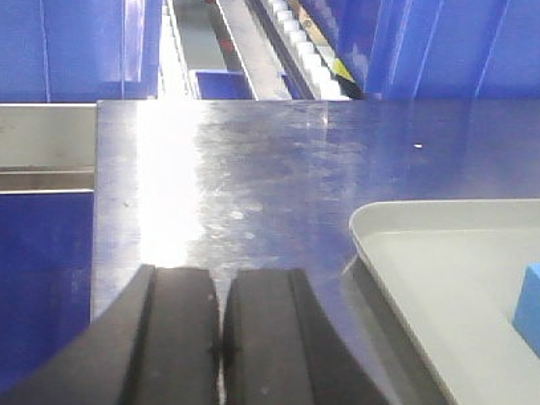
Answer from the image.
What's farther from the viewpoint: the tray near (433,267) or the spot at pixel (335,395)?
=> the tray near (433,267)
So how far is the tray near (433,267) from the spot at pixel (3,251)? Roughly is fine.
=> about 97 centimeters
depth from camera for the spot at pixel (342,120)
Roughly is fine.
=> about 58 centimeters
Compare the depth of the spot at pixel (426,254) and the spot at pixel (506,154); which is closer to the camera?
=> the spot at pixel (426,254)
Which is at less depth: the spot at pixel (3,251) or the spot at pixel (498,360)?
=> the spot at pixel (498,360)
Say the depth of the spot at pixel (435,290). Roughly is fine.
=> about 37 centimeters
